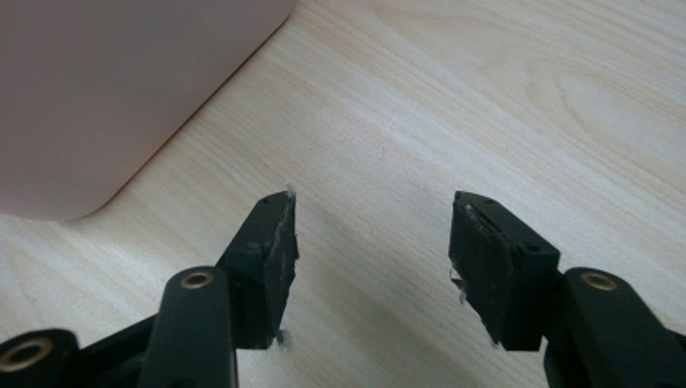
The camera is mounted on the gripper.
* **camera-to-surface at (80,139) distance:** 10.8 centimetres
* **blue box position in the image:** not found
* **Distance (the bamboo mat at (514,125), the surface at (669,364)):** not in the image
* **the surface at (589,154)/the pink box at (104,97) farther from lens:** the surface at (589,154)
